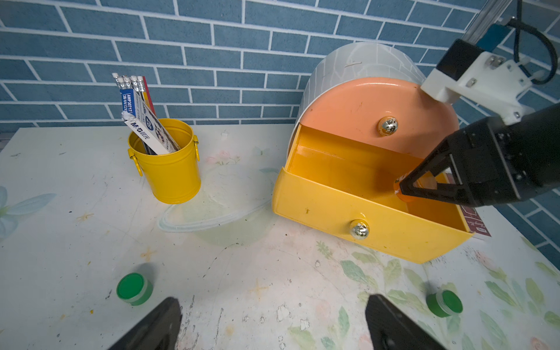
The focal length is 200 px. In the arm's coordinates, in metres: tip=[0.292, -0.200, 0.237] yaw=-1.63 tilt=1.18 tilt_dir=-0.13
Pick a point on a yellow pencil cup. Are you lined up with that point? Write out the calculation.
Yellow pencil cup: pixel (170, 170)
Going straight down, the gripper lands at: (243, 341)
Offset right in the picture ≈ -0.144 m
Offset up in the picture ≈ 0.205 m
Picture right, in the arm's axes = (cos(yaw), sin(yaw)) = (cos(-1.63), sin(-1.63)) = (-0.059, -0.998)
Picture up, in the arm's axes = (-sin(yaw), cos(yaw)) = (0.998, -0.059)
Move = offset right * picture right + offset up * picture up = -0.144 * (-0.059, -0.998) + 0.205 * (0.998, -0.059) = (0.213, 0.132) m
New position = tip + move = (0.292, -0.200) + (0.213, 0.132) = (0.505, -0.068) m
Distance to move = sqrt(0.213^2 + 0.132^2) = 0.251 m
Lined up (within 0.02 m)? 0.251 >= 0.02, so no
